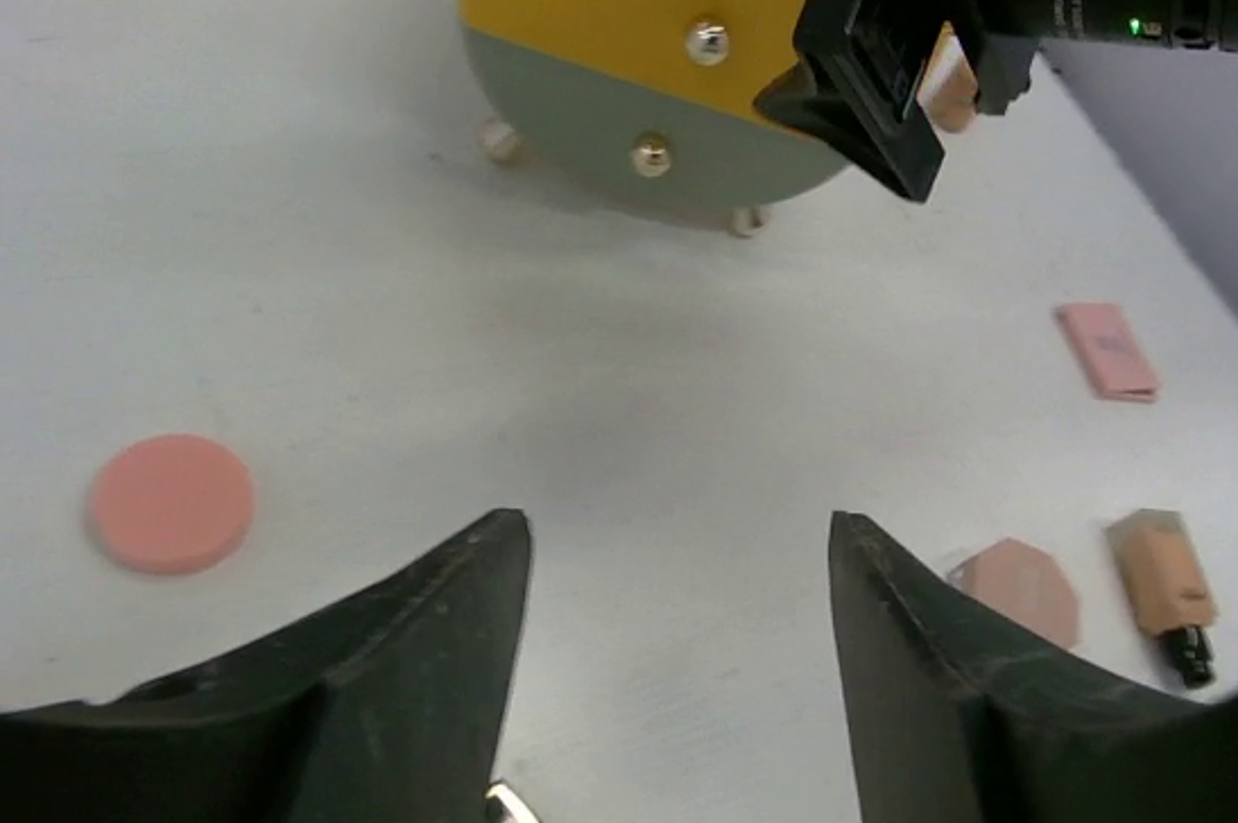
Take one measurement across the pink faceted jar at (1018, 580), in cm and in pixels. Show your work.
Real span: about 6.4 cm
Edges: (973, 554), (1077, 614)
Span in the image = sqrt((1077 - 973)^2 + (614 - 554)^2) = 120 px
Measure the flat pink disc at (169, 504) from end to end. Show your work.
Real span: about 5.7 cm
Edges: (169, 435), (169, 575)
Span in the image = 575 - 435 = 140 px
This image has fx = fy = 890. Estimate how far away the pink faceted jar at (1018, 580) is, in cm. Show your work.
Distance from the camera = focal length * real span / span in the image = 890 * 6.4 / 120 = 47.5 cm
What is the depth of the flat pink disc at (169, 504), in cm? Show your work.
Distance from the camera = focal length * real span / span in the image = 890 * 5.7 / 140 = 36.2 cm
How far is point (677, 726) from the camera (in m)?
0.39
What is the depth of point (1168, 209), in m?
0.81
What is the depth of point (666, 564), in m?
0.42
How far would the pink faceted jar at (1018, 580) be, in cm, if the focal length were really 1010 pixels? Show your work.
Distance from the camera = focal length * real span / span in the image = 1010 * 6.4 / 120 = 53.9 cm
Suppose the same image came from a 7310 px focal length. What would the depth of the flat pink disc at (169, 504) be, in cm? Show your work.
Distance from the camera = focal length * real span / span in the image = 7310 * 5.7 / 140 = 297.6 cm
